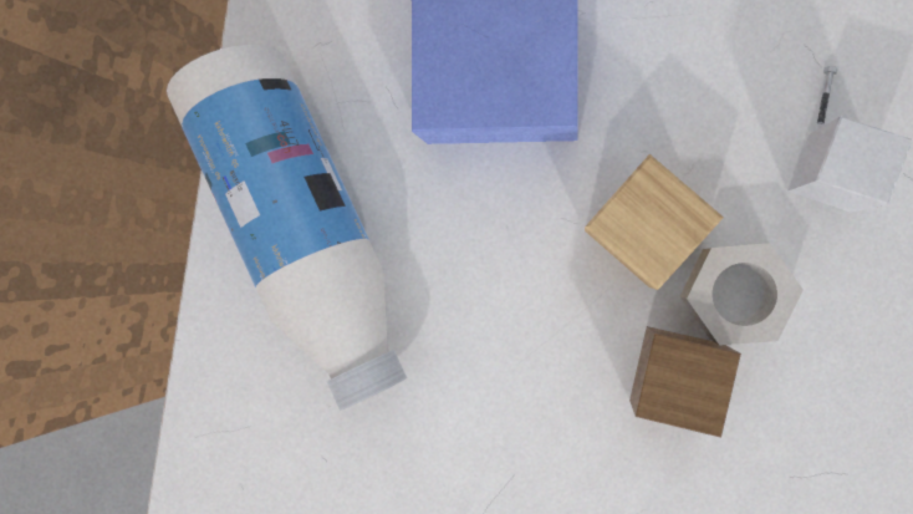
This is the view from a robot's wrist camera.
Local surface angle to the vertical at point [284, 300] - 70°
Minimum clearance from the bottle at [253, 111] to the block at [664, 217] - 3.3 inches
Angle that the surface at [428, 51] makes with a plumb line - 90°
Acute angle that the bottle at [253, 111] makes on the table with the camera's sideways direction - 65°
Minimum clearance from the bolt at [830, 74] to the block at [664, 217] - 2.4 inches
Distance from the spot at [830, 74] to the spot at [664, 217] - 3.9 inches
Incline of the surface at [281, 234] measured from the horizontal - 6°
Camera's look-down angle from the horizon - 79°
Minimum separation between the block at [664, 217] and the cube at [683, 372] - 0.7 inches
